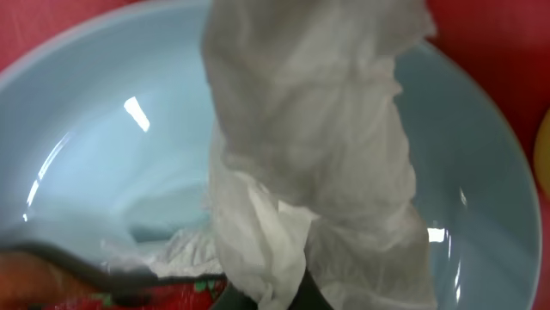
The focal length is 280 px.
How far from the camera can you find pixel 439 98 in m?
0.09

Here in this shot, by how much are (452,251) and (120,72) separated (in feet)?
0.46

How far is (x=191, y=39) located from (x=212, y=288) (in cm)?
8.3

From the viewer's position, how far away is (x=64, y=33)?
78 millimetres

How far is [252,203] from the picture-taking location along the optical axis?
9.5cm

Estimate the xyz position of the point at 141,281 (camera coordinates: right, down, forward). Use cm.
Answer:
(-5.0, 4.6, 10.2)

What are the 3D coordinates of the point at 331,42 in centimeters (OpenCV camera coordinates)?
(1.8, -3.6, 8.8)

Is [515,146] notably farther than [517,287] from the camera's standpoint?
No

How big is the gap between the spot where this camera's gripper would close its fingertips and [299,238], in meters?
0.01

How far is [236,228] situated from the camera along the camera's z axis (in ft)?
0.30

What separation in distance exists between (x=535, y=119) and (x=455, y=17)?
49mm

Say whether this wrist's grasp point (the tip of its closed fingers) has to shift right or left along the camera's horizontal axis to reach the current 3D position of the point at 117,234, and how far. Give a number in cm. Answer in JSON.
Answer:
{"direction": "left", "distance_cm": 5.6}

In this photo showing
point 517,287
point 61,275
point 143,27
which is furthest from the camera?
point 517,287

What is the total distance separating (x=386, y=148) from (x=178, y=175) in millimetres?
76

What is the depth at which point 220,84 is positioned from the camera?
0.294ft

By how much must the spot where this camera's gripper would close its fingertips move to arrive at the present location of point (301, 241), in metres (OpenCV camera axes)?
(0.010, -0.003, 0.005)

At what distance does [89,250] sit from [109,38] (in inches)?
2.87

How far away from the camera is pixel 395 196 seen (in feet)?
0.35

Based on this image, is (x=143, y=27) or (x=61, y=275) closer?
(x=143, y=27)

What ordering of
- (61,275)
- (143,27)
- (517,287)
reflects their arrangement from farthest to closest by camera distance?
(517,287)
(61,275)
(143,27)

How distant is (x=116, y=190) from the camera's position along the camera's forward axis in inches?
3.76

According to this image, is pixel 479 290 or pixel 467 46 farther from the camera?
pixel 479 290

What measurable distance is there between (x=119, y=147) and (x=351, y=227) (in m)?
0.09

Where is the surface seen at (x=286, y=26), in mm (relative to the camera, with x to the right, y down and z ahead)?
(3, -40, 86)

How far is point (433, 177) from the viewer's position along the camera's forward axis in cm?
10.7

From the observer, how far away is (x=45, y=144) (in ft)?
0.27

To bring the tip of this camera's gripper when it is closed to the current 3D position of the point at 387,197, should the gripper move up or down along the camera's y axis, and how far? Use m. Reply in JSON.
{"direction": "up", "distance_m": 0.018}
